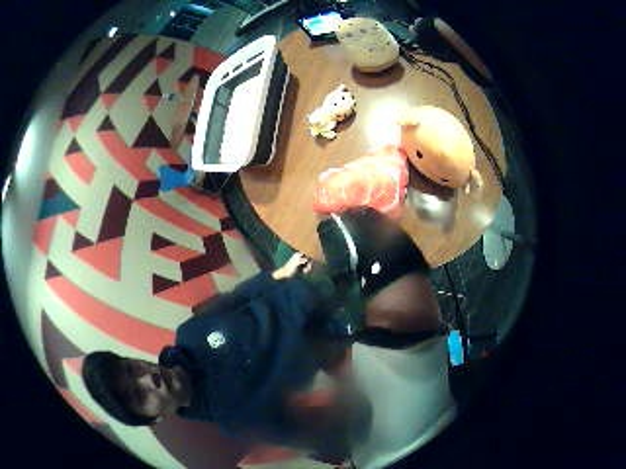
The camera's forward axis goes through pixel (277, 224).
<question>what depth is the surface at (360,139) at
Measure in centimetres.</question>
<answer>23.2 centimetres, roughly.</answer>
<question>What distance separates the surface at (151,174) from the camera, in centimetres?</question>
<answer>166.0 centimetres or so.</answer>
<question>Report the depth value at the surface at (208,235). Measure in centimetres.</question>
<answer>Close to 177.6 centimetres.</answer>
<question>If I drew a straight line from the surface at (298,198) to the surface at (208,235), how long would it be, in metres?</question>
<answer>About 1.717 metres, straight-line.</answer>
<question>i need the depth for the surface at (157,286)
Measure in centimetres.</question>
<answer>It's 95.5 centimetres away.</answer>
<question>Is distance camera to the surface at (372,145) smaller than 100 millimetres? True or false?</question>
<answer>False.</answer>
